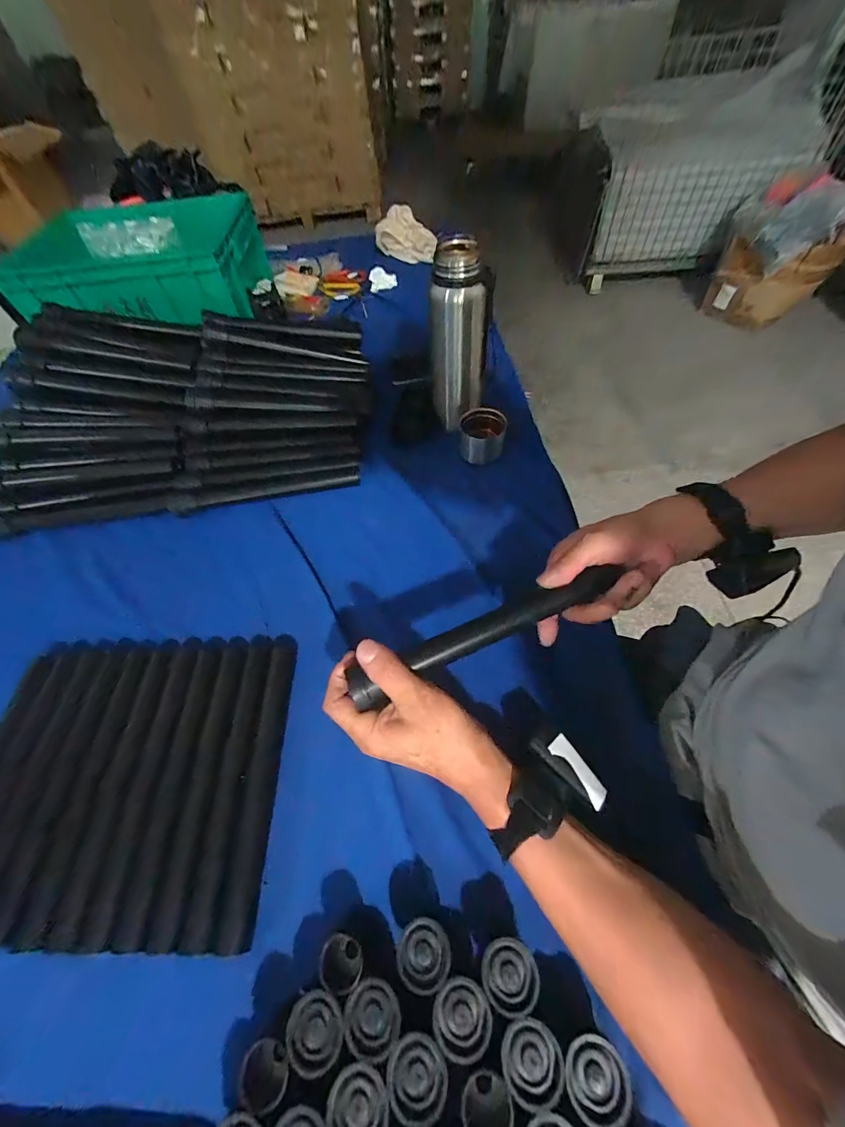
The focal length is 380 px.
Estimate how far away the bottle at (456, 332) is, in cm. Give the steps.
Edges: (456, 233), (455, 432)
Real size ~ 25.5 cm
Size in the image = sqrt((456 - 455)**2 + (432 - 233)**2) = 199 px
Distance from the camera = focal length * real size / size in the image = 380 * 25.5 / 199 = 48.7 cm
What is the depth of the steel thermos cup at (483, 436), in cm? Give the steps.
Edges: (483, 406), (483, 465)
Real size ~ 8.1 cm
Size in the image = 465 - 406 = 59 px
Distance from the camera = focal length * real size / size in the image = 380 * 8.1 / 59 = 52.2 cm
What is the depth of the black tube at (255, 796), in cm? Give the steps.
Edges: (282, 637), (229, 955)
Real size ~ 28.9 cm
Size in the image = sqrt((282 - 229)**2 + (955 - 637)**2) = 322 px
Distance from the camera = focal length * real size / size in the image = 380 * 28.9 / 322 = 34.1 cm
